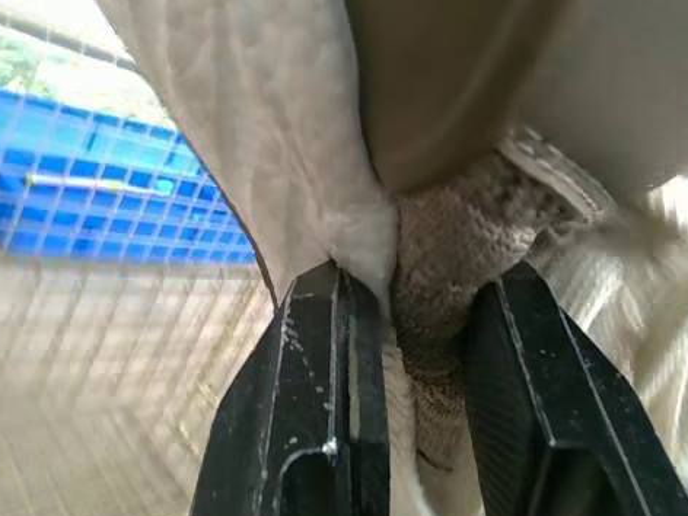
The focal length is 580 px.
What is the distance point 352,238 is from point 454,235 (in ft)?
0.044

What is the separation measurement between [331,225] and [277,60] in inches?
0.83

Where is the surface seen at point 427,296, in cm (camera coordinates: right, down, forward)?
(1.1, 0.5, 7.5)

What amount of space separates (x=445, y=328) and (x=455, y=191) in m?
0.023

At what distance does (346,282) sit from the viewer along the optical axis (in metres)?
0.077

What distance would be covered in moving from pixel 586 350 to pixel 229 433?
42 millimetres

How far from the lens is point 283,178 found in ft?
0.254

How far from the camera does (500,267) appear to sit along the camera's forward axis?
0.071m

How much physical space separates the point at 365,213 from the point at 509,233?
0.017 metres

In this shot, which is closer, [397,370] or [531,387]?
[531,387]

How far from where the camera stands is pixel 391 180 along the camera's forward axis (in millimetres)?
68

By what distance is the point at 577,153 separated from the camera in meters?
0.062

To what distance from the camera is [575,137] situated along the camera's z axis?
0.060m

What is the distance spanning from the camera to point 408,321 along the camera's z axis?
80 millimetres

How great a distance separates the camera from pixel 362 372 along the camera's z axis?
0.068 m

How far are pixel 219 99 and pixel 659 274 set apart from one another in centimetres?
7.1

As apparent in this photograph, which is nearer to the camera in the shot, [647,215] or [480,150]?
[480,150]

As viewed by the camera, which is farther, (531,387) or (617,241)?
(617,241)

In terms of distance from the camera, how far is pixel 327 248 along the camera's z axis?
79mm

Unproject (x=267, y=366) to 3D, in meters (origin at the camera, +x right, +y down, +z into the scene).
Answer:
(-0.009, 0.012, 0.067)

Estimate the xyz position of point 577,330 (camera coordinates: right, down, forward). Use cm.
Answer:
(2.8, 0.9, 7.0)
